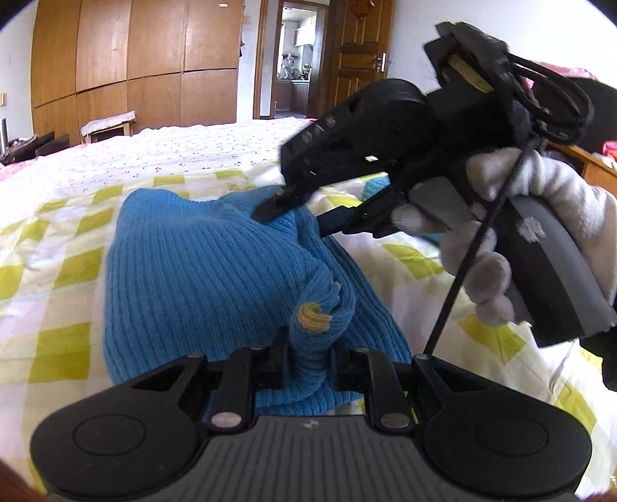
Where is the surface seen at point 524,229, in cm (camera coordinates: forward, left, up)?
(9.6, -9.2, 1.6)

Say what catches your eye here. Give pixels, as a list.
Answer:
- blue ribbed sweater (200, 270)
- yellow-checked bed cover (57, 277)

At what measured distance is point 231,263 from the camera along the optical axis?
0.157 metres

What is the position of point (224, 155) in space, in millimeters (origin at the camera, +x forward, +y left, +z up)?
(563, 182, 237)

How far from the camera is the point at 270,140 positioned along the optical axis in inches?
27.30

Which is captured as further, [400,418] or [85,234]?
[85,234]

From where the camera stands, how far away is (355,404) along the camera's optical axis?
0.146 meters

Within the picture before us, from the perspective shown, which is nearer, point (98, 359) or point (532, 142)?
point (532, 142)

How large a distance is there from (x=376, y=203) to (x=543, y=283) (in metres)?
0.129

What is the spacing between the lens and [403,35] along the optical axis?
167.7 cm

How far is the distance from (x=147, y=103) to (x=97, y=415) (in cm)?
223.1

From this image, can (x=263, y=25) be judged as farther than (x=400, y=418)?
Yes

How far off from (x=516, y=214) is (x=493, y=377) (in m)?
0.134

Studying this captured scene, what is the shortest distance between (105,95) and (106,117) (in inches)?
7.28

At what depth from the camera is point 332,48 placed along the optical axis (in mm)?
2364

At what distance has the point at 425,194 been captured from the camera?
0.143m

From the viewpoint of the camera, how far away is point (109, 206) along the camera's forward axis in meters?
0.341

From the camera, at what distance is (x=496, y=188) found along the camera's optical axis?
103mm
